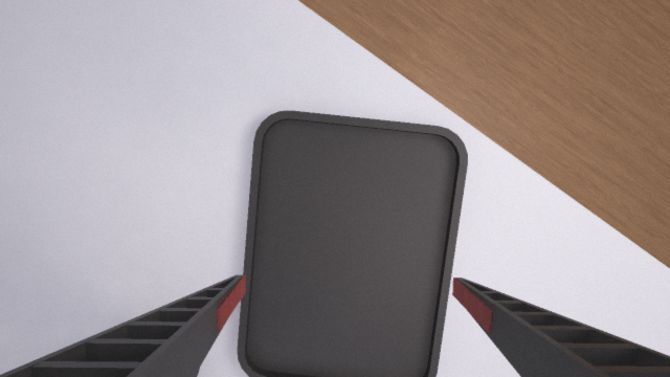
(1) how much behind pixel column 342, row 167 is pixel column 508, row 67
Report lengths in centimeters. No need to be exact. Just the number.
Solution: 89
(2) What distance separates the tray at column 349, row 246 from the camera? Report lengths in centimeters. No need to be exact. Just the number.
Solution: 32
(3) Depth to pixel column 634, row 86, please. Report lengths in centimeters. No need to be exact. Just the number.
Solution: 120
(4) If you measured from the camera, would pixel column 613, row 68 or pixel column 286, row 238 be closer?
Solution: pixel column 286, row 238
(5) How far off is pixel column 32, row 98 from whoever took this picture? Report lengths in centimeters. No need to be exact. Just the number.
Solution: 32
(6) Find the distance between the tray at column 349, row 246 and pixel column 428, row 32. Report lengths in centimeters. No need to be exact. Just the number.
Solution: 114
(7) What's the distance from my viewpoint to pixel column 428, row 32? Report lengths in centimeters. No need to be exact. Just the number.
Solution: 120
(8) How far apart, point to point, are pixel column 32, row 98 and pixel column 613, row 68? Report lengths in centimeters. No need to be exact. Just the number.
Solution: 165
